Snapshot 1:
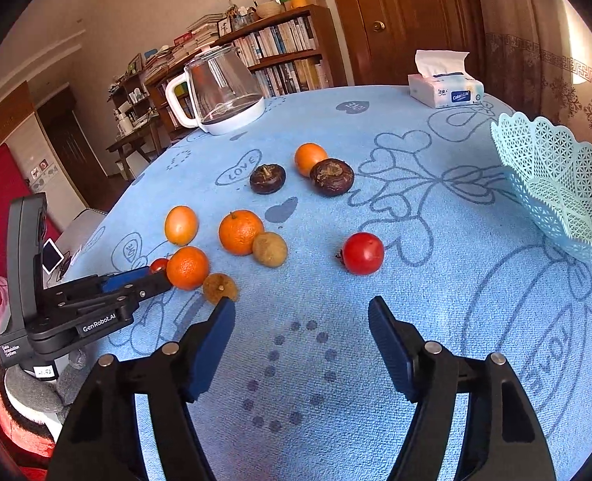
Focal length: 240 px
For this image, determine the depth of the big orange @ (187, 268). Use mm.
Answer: It's about 179 mm away.
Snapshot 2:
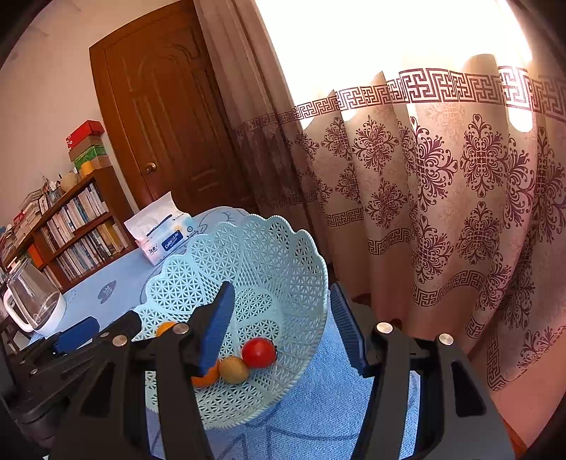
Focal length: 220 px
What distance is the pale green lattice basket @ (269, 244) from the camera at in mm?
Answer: Roughly 228 mm from the viewpoint.
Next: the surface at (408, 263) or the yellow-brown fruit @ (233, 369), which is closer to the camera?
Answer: Going with the yellow-brown fruit @ (233, 369).
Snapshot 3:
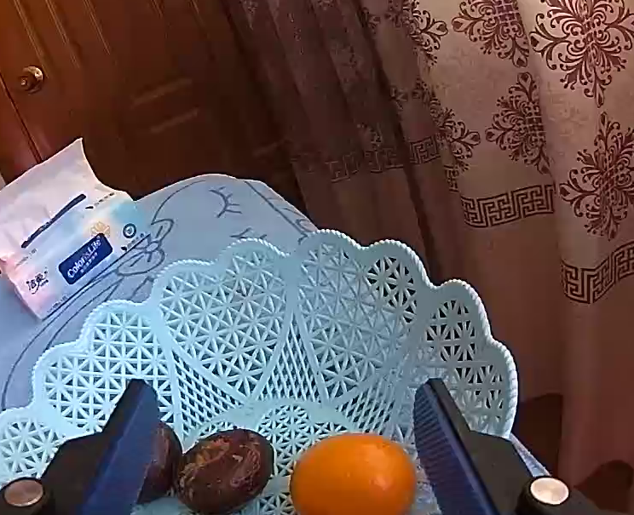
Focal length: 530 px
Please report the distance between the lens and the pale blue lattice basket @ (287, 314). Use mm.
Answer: About 251 mm from the camera.
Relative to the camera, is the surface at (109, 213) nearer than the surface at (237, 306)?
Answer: No.
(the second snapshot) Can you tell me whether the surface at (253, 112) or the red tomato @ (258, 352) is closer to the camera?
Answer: That's the red tomato @ (258, 352).
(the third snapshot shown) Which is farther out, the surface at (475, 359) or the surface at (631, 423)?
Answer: The surface at (631, 423) is the farther one.
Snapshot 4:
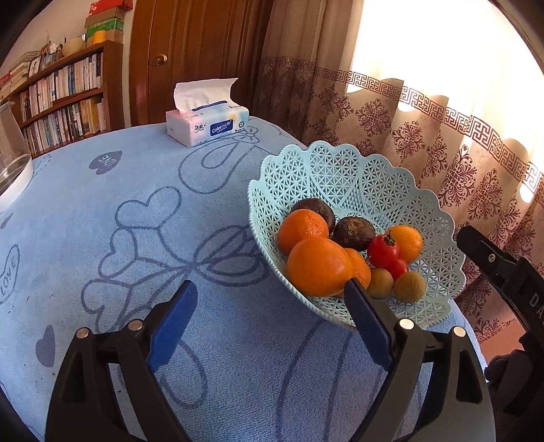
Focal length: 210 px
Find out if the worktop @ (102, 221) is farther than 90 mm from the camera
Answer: Yes.
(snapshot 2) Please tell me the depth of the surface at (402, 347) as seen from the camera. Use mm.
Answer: Estimated at 63 mm.
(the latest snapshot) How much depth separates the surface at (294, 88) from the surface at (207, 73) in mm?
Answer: It's 154 mm farther away.
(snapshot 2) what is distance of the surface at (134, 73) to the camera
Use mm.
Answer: Around 861 mm.
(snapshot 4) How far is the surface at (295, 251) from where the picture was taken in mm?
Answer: 123 mm from the camera.
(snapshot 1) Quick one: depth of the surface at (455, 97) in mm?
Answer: I'd estimate 290 mm.
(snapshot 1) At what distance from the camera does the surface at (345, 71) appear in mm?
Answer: Depth: 1125 mm.
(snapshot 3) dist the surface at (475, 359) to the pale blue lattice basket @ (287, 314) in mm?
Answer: Roughly 107 mm.
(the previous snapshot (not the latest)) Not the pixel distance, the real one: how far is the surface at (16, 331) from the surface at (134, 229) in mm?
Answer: They're about 134 mm apart.
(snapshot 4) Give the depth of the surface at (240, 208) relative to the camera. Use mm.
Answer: The surface at (240, 208) sits about 212 mm away.
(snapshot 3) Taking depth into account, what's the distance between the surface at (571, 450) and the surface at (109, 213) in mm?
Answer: Looks like 716 mm.
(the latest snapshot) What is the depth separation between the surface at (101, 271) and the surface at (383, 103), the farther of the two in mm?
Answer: I'd say 430 mm.
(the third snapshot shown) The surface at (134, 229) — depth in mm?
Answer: Its depth is about 426 mm.
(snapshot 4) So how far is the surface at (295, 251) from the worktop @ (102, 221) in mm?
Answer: Just about 193 mm.
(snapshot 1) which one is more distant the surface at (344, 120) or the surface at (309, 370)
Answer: The surface at (344, 120) is more distant.
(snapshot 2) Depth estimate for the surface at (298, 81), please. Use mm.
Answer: Depth: 560 mm.
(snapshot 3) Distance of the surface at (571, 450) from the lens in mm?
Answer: Somewhere near 698 mm.
